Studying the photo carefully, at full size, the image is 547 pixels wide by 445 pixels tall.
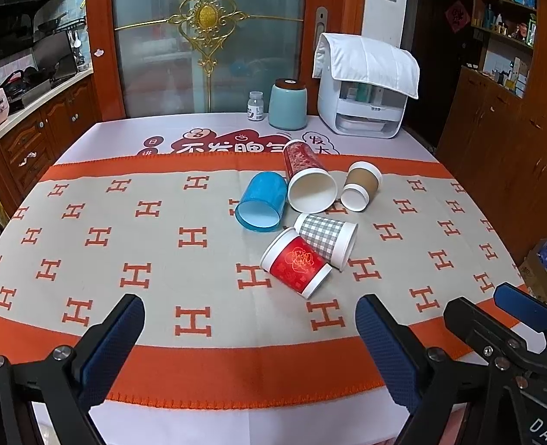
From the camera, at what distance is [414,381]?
65mm

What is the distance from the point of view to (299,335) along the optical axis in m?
0.33

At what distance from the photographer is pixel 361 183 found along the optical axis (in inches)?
19.49

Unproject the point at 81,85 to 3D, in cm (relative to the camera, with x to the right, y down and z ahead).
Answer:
(-160.3, -119.1, 161.2)

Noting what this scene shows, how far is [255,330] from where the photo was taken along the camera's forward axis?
327mm

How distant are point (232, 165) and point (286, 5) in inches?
23.54

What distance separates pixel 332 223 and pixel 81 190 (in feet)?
1.79

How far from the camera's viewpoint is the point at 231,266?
39.9 centimetres

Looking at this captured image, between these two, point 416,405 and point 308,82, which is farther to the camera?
point 308,82

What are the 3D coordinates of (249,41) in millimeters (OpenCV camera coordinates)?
(-66, -598, 734)

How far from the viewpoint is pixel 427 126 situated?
268.8cm

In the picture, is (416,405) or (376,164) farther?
(376,164)

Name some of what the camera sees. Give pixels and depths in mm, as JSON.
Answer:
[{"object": "desk", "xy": [33, 259], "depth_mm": 344}]

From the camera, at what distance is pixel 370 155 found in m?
0.71

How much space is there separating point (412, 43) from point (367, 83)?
3.11 m

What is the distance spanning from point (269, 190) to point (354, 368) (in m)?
0.31

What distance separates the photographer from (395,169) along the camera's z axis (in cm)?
66.9

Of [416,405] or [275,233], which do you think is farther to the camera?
[275,233]
